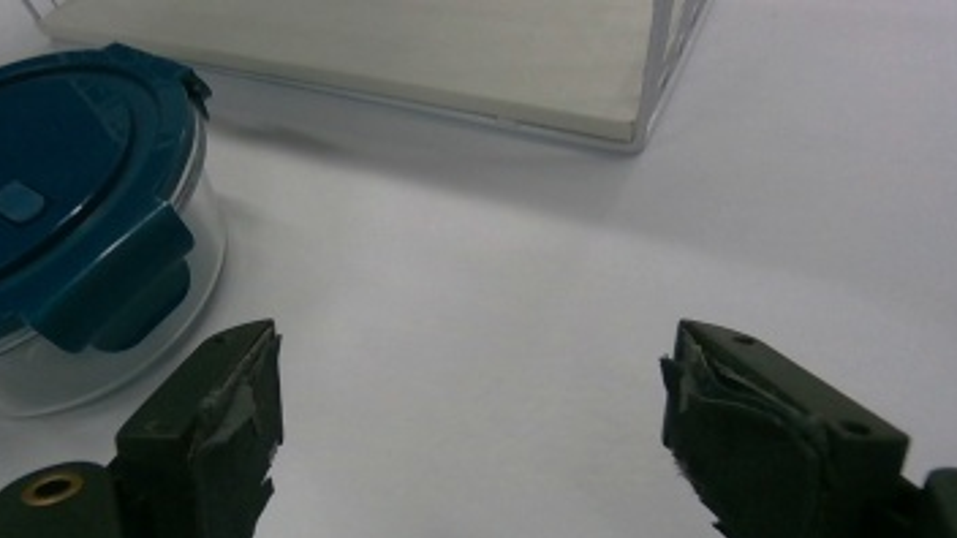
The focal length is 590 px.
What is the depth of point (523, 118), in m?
0.259
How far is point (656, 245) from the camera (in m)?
0.218
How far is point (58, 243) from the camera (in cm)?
16.9
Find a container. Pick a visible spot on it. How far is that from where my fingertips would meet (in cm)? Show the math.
Where the fingertips would meet: pixel (469, 371), depth ≈ 11.2 cm
Container: pixel (36, 224), depth ≈ 17.2 cm
Forward = object depth - fingertip depth = 17.2 - 11.2 = 6.0 cm
Right of the fingertips ≈ -12.2 cm
Down from the fingertips ≈ -3.9 cm
Total distance = √(forward² + right² + down²) = √(6.0² + (-12.2)² + (-3.9)²) = 14.1 cm
